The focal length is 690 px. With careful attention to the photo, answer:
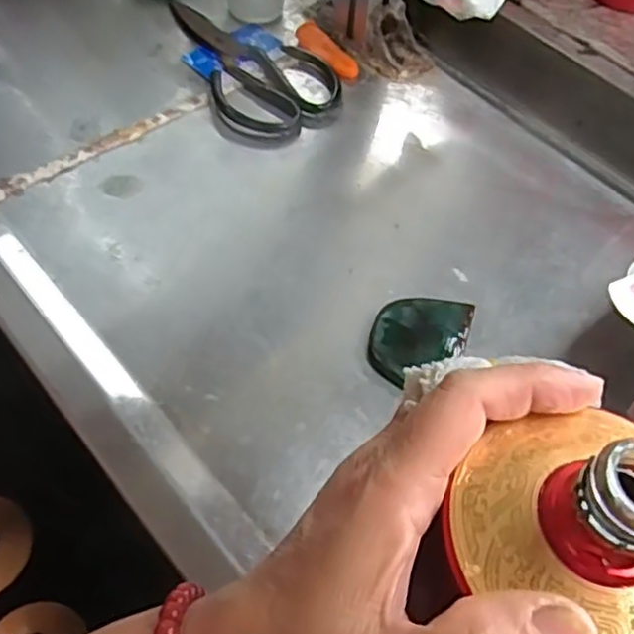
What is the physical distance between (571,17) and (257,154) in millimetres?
316

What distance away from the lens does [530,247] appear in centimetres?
50.0

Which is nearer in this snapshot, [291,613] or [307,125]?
[291,613]

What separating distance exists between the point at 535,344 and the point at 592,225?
0.13m

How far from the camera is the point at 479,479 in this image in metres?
0.20

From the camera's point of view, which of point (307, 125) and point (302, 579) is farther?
point (307, 125)

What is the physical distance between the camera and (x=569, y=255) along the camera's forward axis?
49.6cm

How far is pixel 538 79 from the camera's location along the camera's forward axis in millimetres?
607

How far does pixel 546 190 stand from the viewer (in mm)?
539

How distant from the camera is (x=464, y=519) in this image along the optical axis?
0.20m

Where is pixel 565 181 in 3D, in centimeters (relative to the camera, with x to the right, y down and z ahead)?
(19.6, -10.7, 54.9)

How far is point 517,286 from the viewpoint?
0.48 metres

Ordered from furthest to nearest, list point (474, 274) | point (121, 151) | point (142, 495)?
point (121, 151)
point (474, 274)
point (142, 495)

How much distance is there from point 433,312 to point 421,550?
0.26 metres

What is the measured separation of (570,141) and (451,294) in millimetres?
228

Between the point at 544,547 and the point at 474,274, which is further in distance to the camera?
the point at 474,274

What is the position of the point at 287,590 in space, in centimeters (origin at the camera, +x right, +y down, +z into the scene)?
(-0.9, 7.9, 19.7)

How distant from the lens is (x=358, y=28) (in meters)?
0.61

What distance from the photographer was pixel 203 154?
1.758 feet

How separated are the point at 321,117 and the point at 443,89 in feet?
0.39

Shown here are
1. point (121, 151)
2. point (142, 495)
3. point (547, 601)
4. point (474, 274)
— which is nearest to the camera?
point (547, 601)

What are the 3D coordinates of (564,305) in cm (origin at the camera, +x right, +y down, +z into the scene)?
(16.7, -0.8, 46.8)

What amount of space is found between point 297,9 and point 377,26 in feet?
0.33
